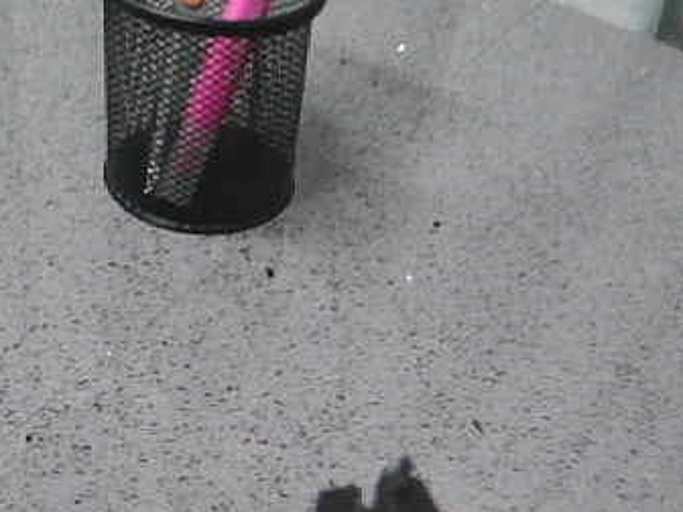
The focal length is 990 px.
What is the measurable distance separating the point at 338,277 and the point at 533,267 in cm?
8.8

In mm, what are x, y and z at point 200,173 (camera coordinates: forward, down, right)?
(398, -33, -56)

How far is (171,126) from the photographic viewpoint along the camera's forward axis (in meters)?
0.383

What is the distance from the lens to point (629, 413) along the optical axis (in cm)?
36.7

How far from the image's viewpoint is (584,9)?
639 millimetres

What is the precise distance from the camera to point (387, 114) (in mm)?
508

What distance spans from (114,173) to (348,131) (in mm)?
128

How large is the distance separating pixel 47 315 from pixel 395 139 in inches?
7.96

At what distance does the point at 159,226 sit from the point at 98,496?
0.444 feet

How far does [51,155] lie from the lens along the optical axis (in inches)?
17.18

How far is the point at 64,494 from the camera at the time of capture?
304 millimetres

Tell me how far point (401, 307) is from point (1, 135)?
7.58 inches

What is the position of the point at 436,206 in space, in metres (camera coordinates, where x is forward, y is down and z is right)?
(0.453, -0.023, 0.043)

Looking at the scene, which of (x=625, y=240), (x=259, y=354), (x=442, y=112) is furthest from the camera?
(x=442, y=112)

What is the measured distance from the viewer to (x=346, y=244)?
421mm

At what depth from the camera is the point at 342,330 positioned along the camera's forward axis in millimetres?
379

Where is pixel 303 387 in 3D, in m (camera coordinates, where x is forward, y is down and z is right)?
(0.353, 0.047, -0.013)

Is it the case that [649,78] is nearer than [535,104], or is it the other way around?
[535,104]

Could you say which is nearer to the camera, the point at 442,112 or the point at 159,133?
the point at 159,133

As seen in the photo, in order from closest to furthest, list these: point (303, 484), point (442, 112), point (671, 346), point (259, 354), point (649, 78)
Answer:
point (303, 484) < point (259, 354) < point (671, 346) < point (442, 112) < point (649, 78)

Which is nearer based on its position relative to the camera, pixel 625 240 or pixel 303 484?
pixel 303 484

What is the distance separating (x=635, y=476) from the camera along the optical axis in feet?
1.128

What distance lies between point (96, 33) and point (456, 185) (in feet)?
0.672
